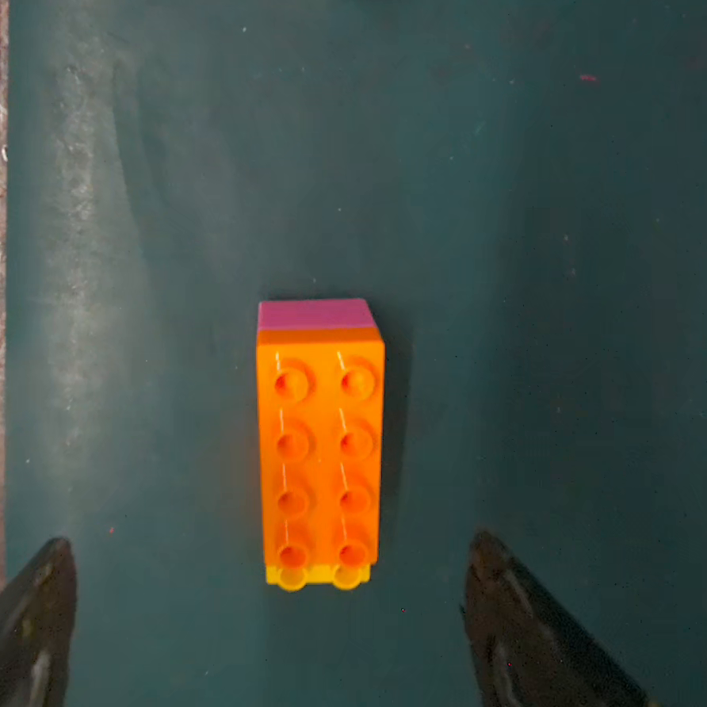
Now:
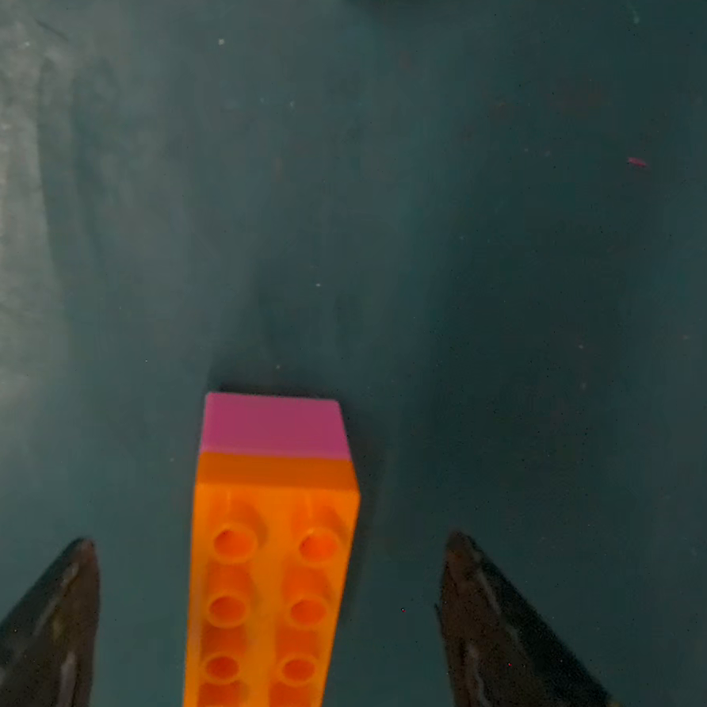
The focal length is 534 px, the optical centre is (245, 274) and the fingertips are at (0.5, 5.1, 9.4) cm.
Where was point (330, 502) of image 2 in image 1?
[363, 354]
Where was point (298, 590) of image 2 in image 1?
[345, 424]
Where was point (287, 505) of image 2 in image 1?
[329, 356]
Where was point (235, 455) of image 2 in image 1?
[285, 330]
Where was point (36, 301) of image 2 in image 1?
[122, 246]
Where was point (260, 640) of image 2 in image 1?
[319, 475]
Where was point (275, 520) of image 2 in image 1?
[320, 368]
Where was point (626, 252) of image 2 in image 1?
[590, 153]
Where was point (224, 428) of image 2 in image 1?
[275, 317]
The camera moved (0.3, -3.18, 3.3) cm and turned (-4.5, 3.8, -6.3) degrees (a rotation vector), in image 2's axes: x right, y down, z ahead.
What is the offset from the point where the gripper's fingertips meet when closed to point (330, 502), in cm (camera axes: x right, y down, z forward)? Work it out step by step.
Same point in image 1: (363, 354)
Lens distortion: small
Corrected for the turn = (363, 354) rotated by (4.5, -3.8, 6.3) degrees = (318, 321)
Disparity in y = 321 − 502 = -181 px
Pixels from centre = 321 − 274 = 47 px
Depth = (focal length × move down − pixels from centre × move ahead) / disparity = (534 × (-3.18) − 47 × 3.3) / (-181) = (-1698.12 − 155.1) / (-181) = -1853.22 / (-181) = 10.2 cm
Right of the camera ≈ 1.6 cm
Down from the camera ≈ 4.1 cm
From the fingertips = (right, down, depth) − fingertips = (1.6, 4.1, 10.2) − (0.5, 5.1, 9.4) = (1.1, -1.0, 0.8) cm
Between the fingers? maybe
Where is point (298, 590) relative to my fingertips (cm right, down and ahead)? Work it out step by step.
Same point in image 1: (345, 424)
Lens distortion: small
Corrected for the turn = (345, 424) rotated by (4.5, -3.8, 6.3) degrees = (293, 386)
Disparity in y = 386 − 590 = -204 px
Pixels from centre = 386 − 274 = 112 px
Depth = (focal length × move down − pixels from centre × move ahead) / disparity = (534 × (-3.18) − 112 × 3.3) / (-204) = (-1698.12 − 369.6) / (-204) = -2067.72 / (-204) = 10.1 cm
Right of the camera ≈ 1.0 cm
Down from the camera ≈ 5.6 cm
From the fingertips = (right, down, depth) − fingertips = (1.0, 5.6, 10.1) − (0.5, 5.1, 9.4) = (0.5, 0.5, 0.7) cm
Between the fingers? yes
